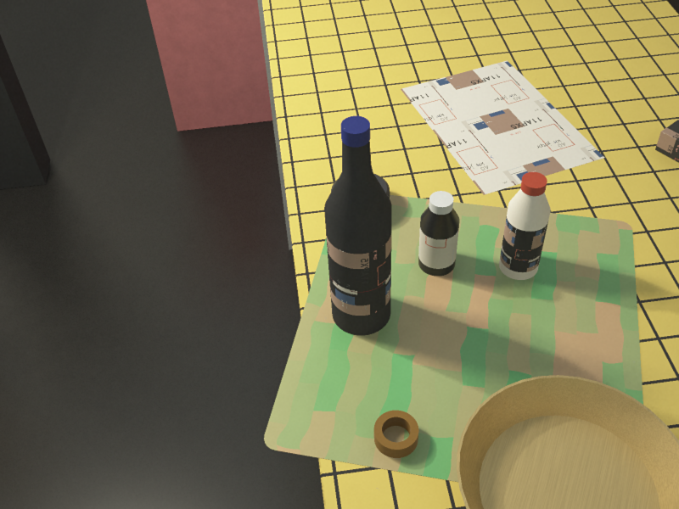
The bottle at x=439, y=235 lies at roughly 38.9 in from the camera.
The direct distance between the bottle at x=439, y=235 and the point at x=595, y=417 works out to 11.3 in.
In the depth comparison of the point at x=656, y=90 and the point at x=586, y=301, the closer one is the point at x=586, y=301.
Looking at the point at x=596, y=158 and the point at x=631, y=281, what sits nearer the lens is the point at x=631, y=281.
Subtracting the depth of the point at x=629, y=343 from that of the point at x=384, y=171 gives 9.5 in.
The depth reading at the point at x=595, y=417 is 34.4 in.
